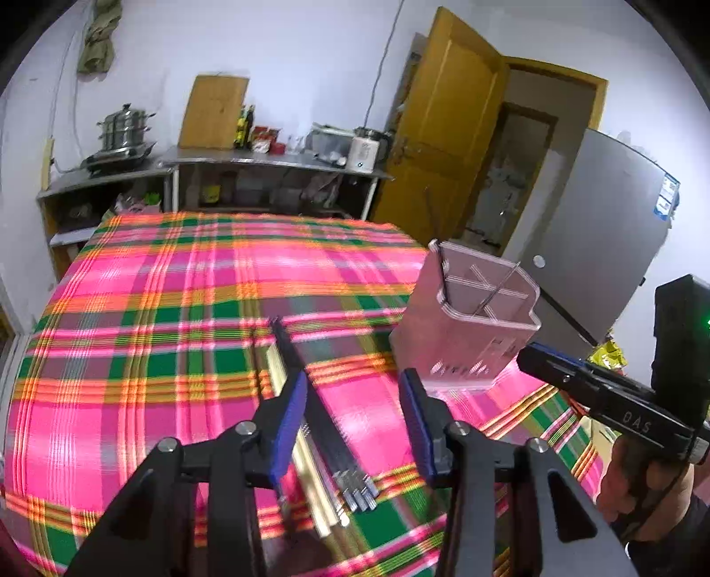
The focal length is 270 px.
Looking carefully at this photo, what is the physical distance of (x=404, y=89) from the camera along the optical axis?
1.29 meters

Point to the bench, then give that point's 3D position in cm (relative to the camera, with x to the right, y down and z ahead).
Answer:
[133, 333], at (-24.9, 3.2, 24.0)

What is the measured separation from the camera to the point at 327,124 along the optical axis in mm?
1289

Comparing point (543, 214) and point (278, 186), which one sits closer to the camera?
point (278, 186)

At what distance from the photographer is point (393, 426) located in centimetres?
25.0

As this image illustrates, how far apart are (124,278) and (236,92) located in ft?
4.39

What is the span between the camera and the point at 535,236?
236.6 centimetres

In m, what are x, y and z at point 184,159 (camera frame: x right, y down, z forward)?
(-0.701, -0.618, 0.877)

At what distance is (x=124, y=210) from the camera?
2.710 ft

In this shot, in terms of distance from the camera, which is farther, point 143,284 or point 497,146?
point 497,146

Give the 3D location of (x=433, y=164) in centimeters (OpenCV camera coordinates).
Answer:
(53.8, -91.3, 154.8)

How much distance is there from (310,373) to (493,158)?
3781 mm

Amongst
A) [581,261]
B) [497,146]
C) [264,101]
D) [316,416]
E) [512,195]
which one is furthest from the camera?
[512,195]

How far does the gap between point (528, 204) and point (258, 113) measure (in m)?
2.70

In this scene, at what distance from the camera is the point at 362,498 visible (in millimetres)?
184

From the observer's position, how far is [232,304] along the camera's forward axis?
32.3 cm

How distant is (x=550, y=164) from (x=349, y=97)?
216.5cm

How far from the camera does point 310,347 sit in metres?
0.31

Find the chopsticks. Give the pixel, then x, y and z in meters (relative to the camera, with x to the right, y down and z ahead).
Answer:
[329,444], at (-0.019, 0.122, 0.218)
